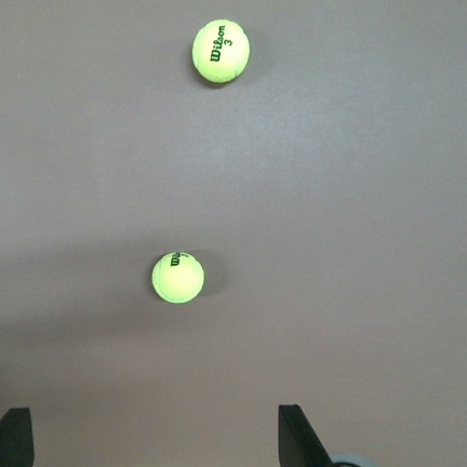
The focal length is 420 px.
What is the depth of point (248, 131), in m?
0.547
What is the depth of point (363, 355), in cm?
60.4
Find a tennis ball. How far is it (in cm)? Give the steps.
Position in the image: (219, 45)
Edges: (192, 51), (249, 51)
Size in pixels = 249 - 192 = 57 px
Physical size: about 6.6 cm
Depth = focal length * physical size / size in pixels = 420 * 6.6 / 57 = 48.6 cm
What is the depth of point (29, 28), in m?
0.531
